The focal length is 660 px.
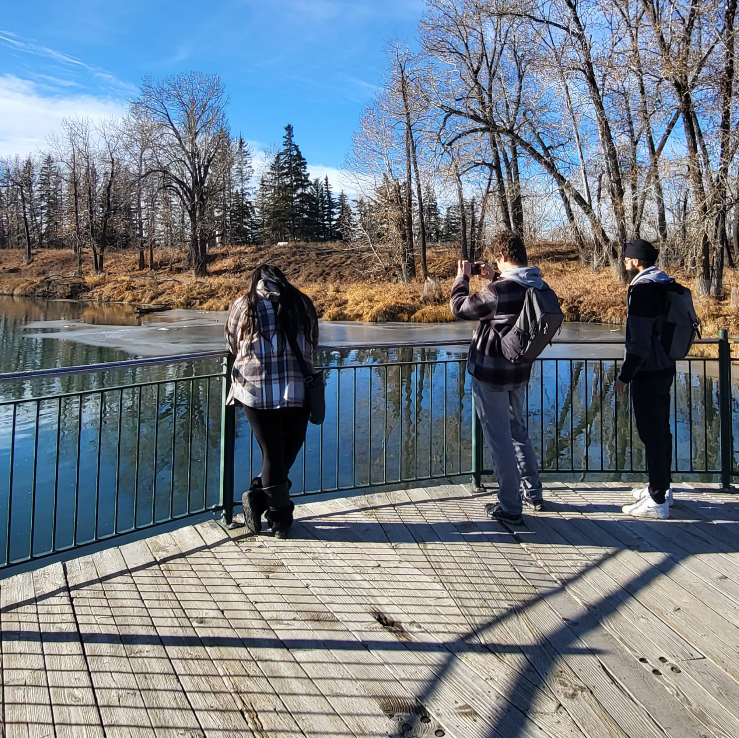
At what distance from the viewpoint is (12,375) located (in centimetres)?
339

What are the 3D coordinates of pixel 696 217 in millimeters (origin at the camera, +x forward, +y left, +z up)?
(16859, -8361, 3883)

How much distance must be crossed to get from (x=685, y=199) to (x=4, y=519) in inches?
694

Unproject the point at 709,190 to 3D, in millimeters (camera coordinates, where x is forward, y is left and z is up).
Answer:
(16313, -8423, 4413)

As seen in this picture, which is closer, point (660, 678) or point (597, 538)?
point (660, 678)

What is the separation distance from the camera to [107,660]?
2.63 m

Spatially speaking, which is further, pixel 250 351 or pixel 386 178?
pixel 386 178

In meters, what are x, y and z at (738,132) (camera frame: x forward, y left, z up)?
(15.88, -8.89, 5.70)

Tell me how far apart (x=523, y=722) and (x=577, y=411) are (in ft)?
30.1

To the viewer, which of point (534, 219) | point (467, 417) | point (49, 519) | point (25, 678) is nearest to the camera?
point (25, 678)

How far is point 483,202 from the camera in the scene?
28300 mm

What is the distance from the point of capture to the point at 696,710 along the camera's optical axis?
7.70 feet

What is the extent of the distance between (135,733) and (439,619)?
135 cm

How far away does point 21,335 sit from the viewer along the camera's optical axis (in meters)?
20.4

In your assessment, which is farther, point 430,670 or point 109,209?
point 109,209

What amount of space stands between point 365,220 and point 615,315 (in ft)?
55.6

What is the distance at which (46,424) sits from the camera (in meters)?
9.34

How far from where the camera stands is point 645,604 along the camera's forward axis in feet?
10.3

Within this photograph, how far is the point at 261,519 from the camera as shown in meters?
4.05

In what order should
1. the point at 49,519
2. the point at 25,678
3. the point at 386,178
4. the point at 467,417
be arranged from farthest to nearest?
1. the point at 386,178
2. the point at 467,417
3. the point at 49,519
4. the point at 25,678

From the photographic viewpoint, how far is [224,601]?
3.14 m

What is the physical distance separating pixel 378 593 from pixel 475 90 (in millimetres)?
23933

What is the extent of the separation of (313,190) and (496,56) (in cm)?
3793
